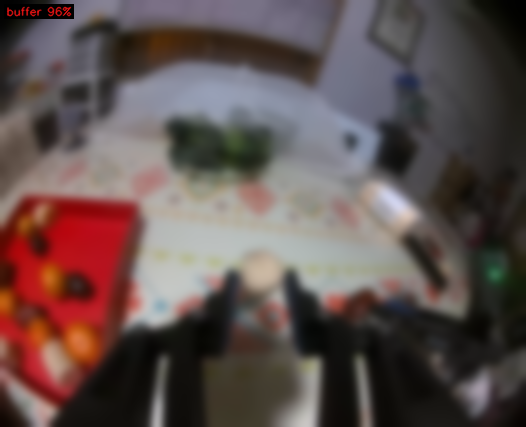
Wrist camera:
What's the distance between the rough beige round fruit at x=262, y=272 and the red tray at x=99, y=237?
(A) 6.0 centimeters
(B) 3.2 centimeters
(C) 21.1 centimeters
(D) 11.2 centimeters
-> C
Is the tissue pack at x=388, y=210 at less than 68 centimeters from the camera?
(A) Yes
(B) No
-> A
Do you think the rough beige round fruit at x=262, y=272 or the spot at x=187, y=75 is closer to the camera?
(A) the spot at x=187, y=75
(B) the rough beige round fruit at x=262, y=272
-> B
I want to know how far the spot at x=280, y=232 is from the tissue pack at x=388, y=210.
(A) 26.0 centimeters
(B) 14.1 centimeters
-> A
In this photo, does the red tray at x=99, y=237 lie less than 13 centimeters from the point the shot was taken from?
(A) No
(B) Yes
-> A
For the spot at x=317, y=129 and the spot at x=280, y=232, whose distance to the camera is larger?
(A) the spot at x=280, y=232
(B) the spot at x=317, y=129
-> B
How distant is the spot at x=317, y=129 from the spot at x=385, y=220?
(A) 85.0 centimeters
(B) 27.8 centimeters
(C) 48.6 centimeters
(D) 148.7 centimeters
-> B
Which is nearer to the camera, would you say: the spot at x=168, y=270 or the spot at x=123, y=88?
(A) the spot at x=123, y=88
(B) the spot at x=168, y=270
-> B
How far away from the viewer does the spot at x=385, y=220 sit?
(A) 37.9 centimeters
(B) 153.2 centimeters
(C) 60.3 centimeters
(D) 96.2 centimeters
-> A
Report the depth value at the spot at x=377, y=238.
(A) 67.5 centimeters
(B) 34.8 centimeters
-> B
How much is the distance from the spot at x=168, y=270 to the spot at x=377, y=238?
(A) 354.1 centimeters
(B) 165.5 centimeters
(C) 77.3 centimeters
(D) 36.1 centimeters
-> D
